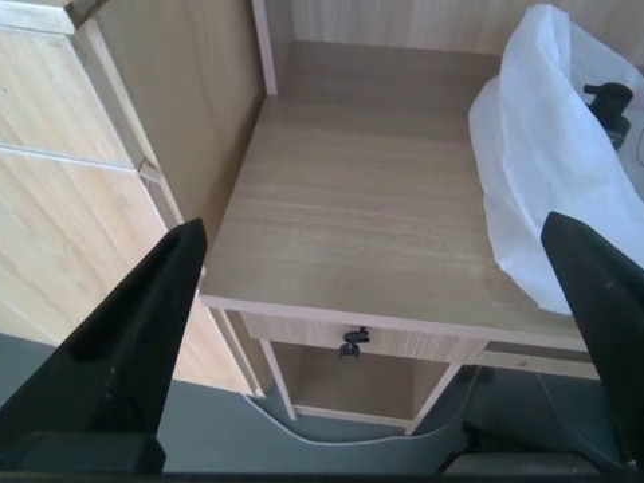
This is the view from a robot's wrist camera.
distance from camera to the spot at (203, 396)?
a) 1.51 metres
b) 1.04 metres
b) 1.04 metres
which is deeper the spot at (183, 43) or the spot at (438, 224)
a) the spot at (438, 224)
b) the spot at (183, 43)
a) the spot at (438, 224)
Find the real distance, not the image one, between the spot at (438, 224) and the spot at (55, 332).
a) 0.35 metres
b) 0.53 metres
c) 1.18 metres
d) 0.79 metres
d) 0.79 metres
